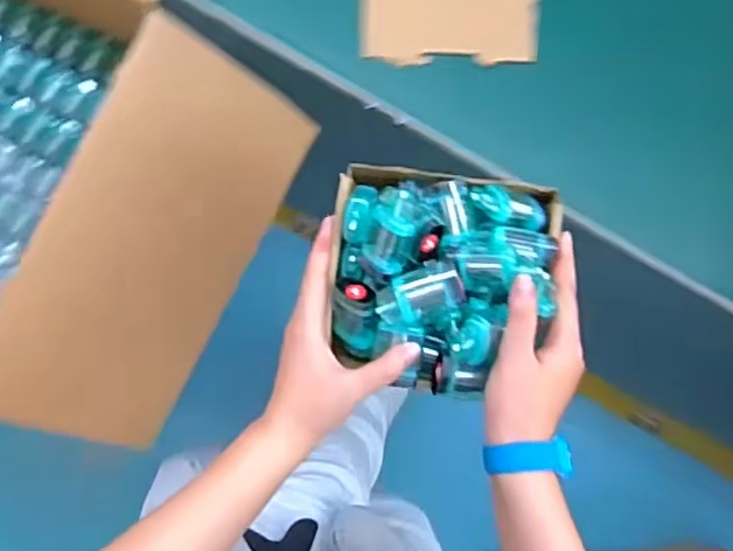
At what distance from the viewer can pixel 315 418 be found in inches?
18.01

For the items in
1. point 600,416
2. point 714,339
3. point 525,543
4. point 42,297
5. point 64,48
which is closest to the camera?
point 525,543

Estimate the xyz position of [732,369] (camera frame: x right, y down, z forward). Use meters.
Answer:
(0.681, 0.175, 1.263)

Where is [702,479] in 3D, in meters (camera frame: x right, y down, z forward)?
(0.673, 0.409, 1.361)

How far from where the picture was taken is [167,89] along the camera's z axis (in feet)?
2.006

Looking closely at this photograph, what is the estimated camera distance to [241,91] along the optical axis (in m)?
0.646

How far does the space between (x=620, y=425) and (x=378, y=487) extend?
672 millimetres

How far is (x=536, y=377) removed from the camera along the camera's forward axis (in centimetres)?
44.5

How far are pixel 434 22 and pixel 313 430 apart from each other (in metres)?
0.377

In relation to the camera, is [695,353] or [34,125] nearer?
[34,125]

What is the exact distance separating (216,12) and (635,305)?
3.423ft

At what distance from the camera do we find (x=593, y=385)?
1.469m

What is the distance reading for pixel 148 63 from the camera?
1.974 feet

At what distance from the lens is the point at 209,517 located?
427 mm

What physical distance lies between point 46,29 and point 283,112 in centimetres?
40.6

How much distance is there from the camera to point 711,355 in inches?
50.61

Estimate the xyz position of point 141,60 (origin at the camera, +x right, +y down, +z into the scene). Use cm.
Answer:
(-19.9, -19.0, 60.0)

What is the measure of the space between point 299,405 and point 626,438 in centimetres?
118.7

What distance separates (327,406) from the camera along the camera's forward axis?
0.458 metres

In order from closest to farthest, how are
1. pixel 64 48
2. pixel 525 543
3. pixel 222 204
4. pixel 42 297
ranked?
1. pixel 525 543
2. pixel 42 297
3. pixel 222 204
4. pixel 64 48

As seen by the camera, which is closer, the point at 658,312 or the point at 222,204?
the point at 222,204

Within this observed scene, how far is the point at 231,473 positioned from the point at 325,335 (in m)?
0.110
